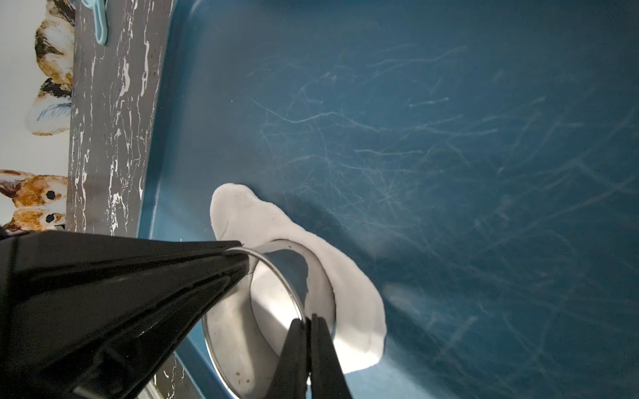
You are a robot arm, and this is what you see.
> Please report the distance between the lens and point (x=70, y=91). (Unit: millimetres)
453 millimetres
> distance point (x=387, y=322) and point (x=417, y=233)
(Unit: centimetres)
4.6 centimetres
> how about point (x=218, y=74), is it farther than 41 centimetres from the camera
No
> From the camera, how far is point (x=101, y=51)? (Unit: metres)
0.321 metres
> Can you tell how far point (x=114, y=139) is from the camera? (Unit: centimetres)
30.5 centimetres
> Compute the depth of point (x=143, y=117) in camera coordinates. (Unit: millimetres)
252 millimetres
